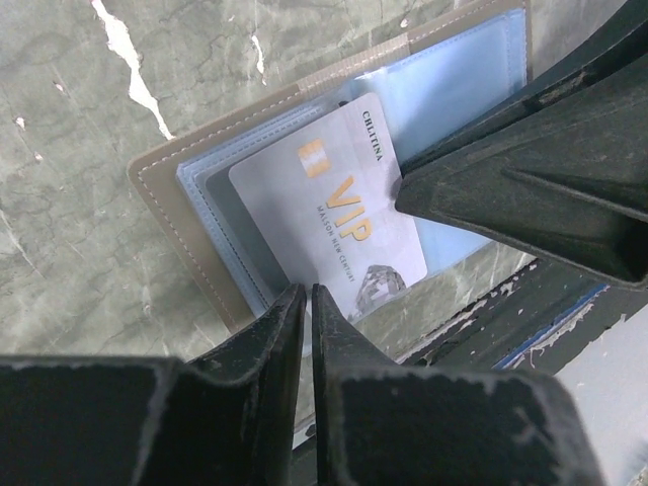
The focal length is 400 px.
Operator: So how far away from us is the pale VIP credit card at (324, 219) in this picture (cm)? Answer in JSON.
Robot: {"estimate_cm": 14.3}
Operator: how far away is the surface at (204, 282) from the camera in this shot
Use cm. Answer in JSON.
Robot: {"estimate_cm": 14.2}
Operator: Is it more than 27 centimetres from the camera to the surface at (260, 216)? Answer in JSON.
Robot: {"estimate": false}
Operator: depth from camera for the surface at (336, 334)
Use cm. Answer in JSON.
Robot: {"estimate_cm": 9.7}
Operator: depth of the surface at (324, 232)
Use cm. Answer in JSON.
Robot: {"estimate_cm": 14.5}
